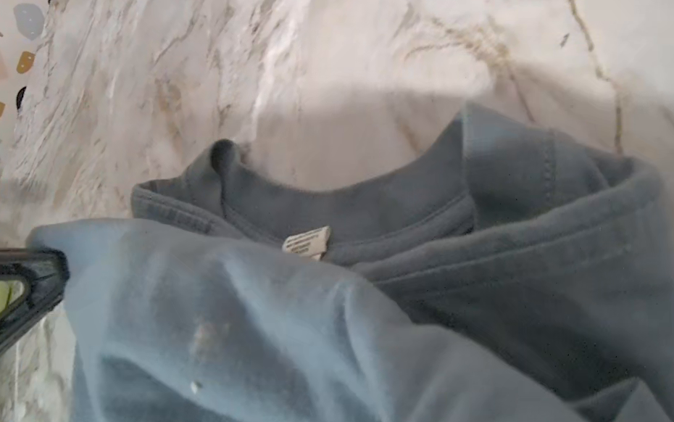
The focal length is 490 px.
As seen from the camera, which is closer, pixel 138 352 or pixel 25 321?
pixel 138 352

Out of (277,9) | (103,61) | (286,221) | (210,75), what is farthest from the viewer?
(103,61)

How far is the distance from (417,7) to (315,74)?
5.9 cm

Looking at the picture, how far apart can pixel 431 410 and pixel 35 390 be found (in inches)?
15.91

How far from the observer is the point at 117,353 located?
0.558ft

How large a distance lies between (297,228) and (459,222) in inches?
3.15

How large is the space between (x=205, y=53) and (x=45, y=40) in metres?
0.371

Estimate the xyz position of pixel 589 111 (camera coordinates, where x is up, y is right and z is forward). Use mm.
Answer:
(26, 71, 126)

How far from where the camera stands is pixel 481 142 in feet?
0.440

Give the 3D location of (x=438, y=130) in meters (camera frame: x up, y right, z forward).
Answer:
(0.026, 0.036, 0.164)

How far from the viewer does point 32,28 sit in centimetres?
64.0

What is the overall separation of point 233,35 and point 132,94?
0.124 metres

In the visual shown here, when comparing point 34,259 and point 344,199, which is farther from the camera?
point 34,259

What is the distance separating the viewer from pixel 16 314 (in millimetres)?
225

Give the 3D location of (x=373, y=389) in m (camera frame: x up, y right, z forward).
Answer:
(-0.029, 0.007, 0.089)

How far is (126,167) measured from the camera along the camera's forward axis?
1.157 feet

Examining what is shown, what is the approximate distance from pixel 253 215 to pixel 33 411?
10.76 inches

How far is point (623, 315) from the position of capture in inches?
4.24

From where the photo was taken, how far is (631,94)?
0.118 metres

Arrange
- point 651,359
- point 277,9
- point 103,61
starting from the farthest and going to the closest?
1. point 103,61
2. point 277,9
3. point 651,359

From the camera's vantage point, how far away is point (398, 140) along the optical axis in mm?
177

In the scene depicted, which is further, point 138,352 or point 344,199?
point 344,199

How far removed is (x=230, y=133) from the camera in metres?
0.263
